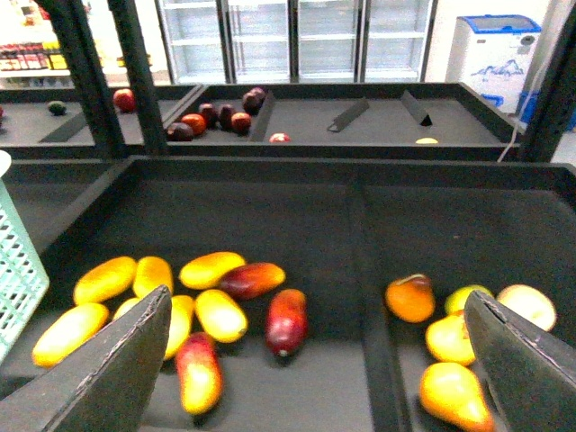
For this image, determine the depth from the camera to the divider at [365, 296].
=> 606 millimetres
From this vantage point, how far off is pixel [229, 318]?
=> 553 millimetres
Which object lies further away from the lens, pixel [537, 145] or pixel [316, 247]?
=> pixel [537, 145]
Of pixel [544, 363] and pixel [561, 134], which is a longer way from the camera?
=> pixel [561, 134]
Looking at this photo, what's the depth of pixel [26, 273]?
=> 464 millimetres
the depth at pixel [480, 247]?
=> 765 millimetres
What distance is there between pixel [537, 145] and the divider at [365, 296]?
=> 698 millimetres
